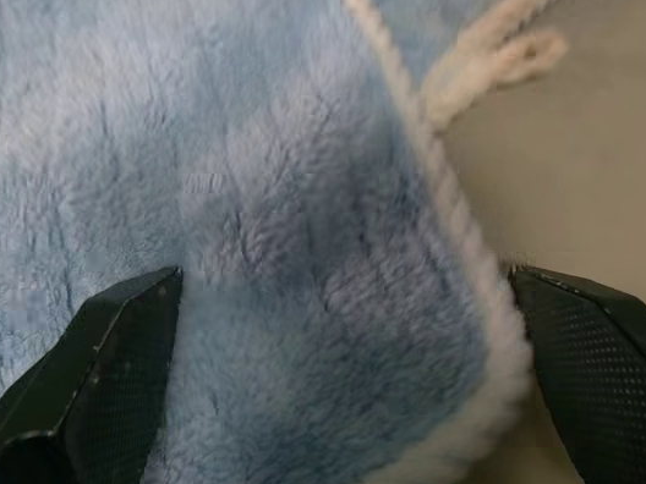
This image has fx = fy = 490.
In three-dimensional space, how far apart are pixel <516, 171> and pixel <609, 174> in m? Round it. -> 0.02 meters
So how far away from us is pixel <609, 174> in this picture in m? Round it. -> 0.11 meters
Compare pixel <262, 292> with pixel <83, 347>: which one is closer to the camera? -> pixel <83, 347>
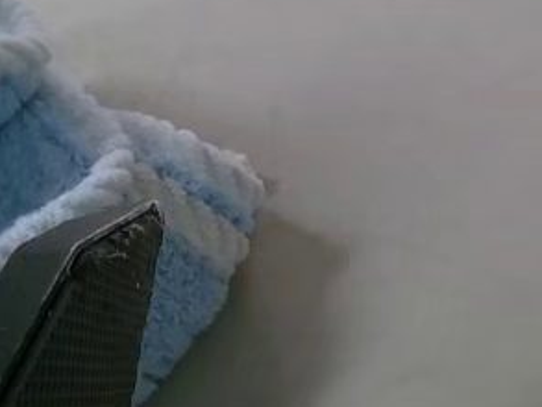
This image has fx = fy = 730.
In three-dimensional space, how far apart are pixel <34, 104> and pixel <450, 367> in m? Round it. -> 0.10 meters
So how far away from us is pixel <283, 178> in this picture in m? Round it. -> 0.19 meters
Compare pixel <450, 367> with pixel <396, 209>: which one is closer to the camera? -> pixel <450, 367>
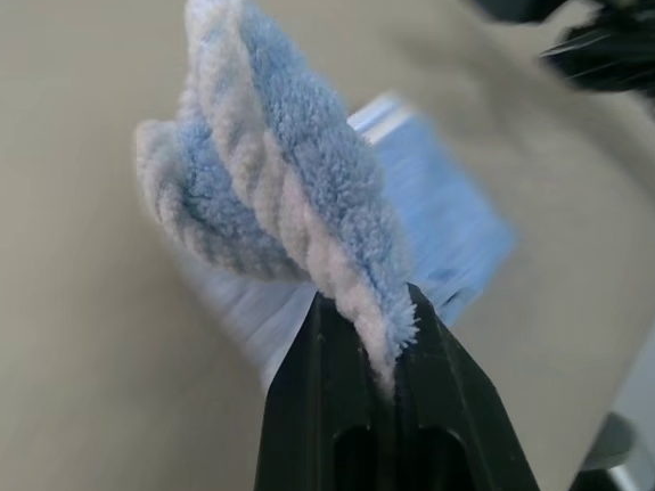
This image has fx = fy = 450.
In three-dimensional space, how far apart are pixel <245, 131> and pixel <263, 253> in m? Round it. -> 0.03 meters
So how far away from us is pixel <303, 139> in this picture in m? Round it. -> 0.07 meters
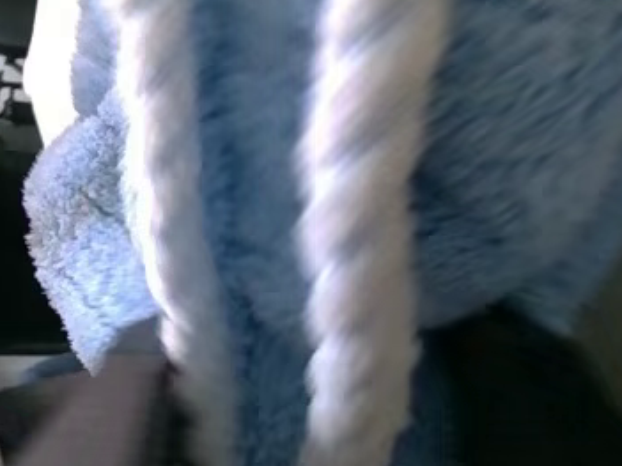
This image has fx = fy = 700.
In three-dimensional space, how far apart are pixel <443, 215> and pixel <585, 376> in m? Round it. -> 0.02 meters
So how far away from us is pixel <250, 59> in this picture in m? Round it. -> 0.07 meters
